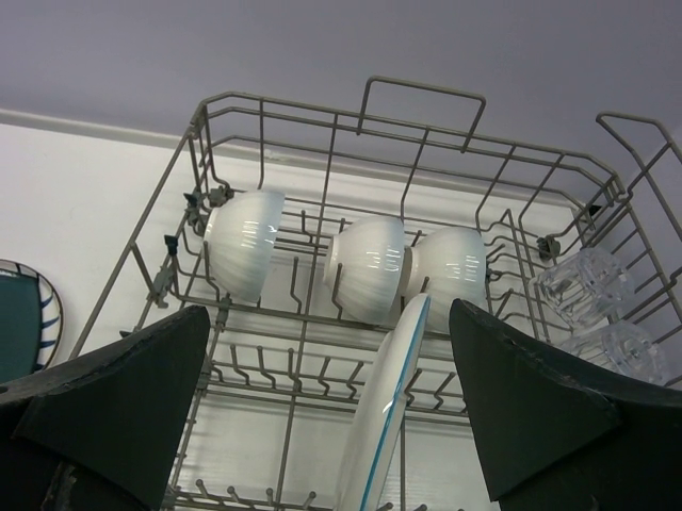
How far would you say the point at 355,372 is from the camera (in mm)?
439

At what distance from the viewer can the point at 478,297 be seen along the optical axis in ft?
1.33

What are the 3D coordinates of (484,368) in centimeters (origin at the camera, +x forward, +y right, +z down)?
(11.4, 3.8, 3.0)

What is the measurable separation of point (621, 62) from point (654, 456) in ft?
1.96

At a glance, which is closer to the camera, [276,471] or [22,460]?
[22,460]

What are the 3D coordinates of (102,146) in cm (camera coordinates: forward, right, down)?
(60.6, -34.9, -16.3)

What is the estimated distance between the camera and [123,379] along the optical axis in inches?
3.61

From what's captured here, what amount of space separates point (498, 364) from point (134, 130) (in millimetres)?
671

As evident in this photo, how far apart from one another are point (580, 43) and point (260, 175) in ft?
1.44

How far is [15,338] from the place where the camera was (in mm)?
405

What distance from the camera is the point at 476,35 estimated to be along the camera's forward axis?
19.35 inches

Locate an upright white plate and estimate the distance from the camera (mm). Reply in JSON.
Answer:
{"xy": [389, 405], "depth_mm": 221}

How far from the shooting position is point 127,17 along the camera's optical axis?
1.657ft

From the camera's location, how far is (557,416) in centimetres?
7.5

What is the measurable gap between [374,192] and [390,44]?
19.7 centimetres

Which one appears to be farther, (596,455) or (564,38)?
(564,38)

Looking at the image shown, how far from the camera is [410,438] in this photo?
0.43 meters

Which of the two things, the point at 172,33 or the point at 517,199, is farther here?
the point at 517,199
